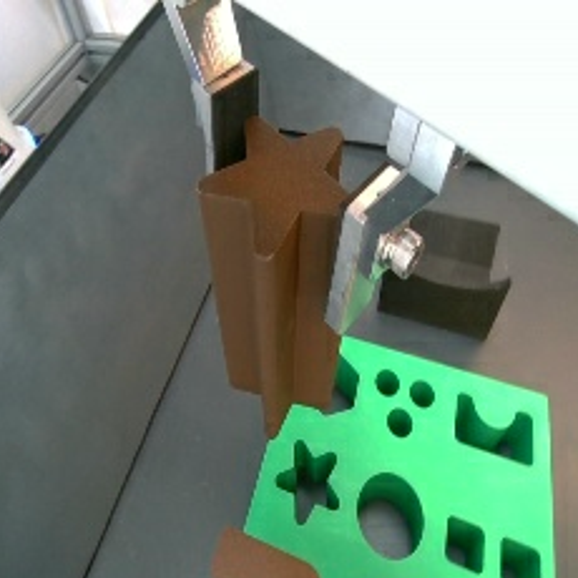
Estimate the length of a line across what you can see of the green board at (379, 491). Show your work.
True span ≈ 23.9 cm
Edge pixels: (255, 491), (551, 491)
Span in pixels = 551 - 255 = 296 px
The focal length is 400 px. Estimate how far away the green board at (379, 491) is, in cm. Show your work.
Depth = focal length · true span / span in pixels = 400 · 23.9 / 296 = 32.3 cm
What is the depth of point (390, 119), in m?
0.577
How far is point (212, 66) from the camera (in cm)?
13.2
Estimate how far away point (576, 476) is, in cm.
35.9
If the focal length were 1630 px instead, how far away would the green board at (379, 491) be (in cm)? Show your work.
Depth = focal length · true span / span in pixels = 1630 · 23.9 / 296 = 131.6 cm
